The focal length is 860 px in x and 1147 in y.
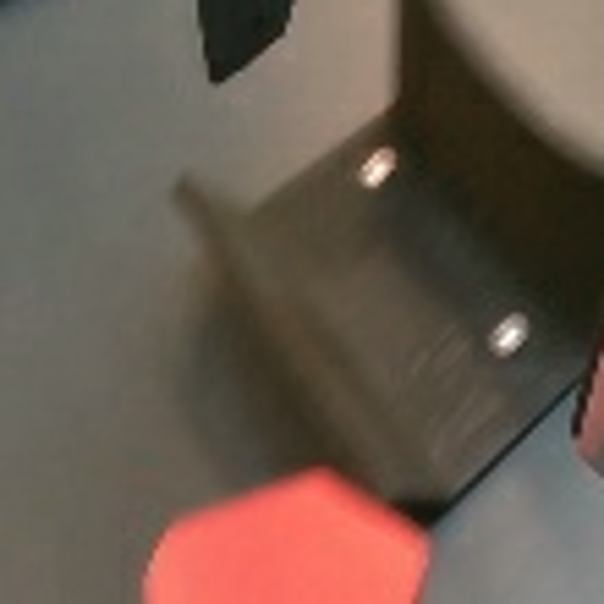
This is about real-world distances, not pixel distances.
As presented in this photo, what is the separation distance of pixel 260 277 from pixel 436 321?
6.5 cm

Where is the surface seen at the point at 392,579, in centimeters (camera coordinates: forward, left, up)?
(16.6, -1.8, -4.1)

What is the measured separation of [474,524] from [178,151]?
172 millimetres

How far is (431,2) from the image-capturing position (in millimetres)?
308

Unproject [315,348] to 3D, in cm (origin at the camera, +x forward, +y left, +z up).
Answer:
(28.1, -0.5, -1.2)

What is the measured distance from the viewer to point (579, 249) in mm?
285

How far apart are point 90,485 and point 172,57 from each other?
6.34 inches

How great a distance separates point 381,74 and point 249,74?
58mm

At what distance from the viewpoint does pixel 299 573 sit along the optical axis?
0.168 meters

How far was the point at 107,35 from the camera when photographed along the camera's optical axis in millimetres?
400

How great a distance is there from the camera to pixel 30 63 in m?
0.394

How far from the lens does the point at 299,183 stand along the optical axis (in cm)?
34.3

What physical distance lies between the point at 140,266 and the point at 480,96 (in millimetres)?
137

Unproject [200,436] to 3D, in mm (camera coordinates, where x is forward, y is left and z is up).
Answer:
(301, 35, -35)

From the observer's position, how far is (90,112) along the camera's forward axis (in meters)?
0.378

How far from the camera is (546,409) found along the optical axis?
291 millimetres

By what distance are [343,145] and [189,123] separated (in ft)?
0.224

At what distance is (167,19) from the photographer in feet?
1.323
